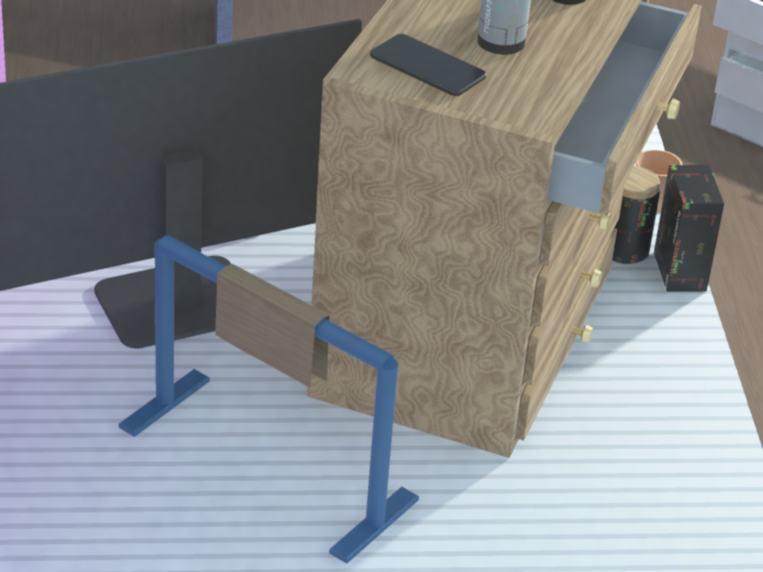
**Question:** Would you say the jar at 637,217 lies more than 24 feet from where the camera is?
**Answer:** Nope

**Question:** Please tell me the depth of the box at 688,227 as seen from the camera.
**Answer:** Maybe 10.4 feet.

**Question:** is the camera less than 6 feet away from the monitor at 161,165
**Answer:** Nope

